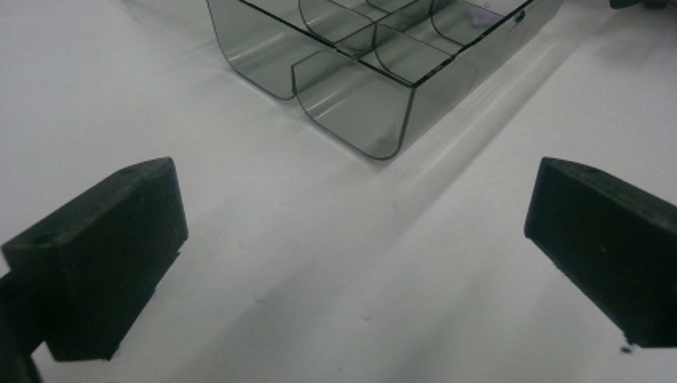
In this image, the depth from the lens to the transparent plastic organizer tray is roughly twelve centimetres.
